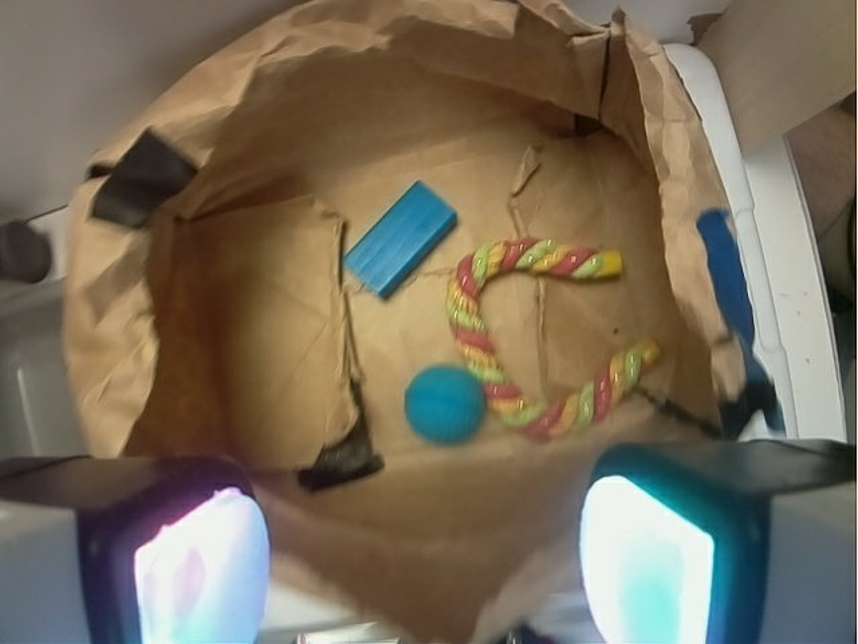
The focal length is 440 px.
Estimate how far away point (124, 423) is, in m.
0.147
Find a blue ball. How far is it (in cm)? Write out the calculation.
Position in the image: (445, 404)
Endpoints: (405, 405), (485, 405)
Span in pixels = 485 - 405 = 80 px
Real span: about 4.0 cm
Distance from the camera = focal length * real span / span in pixels = 440 * 4.0 / 80 = 22.0 cm
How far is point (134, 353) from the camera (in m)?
0.159
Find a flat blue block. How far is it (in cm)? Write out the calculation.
Position in the image: (400, 240)
Endpoints: (361, 282), (441, 198)
Span in pixels = sqrt((441 - 361)^2 + (282 - 198)^2) = 116 px
Real span: about 6.2 cm
Distance from the camera = focal length * real span / span in pixels = 440 * 6.2 / 116 = 23.5 cm
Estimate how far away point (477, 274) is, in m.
0.231
